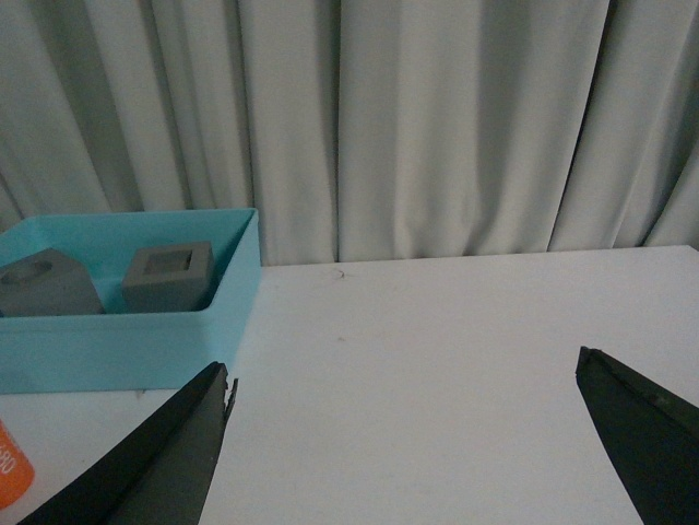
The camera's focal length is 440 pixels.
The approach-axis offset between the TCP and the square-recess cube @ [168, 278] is 33 cm.
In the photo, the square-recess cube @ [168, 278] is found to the left of the gripper.
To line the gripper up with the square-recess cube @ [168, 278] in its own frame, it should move 21 cm to the left and 18 cm down.
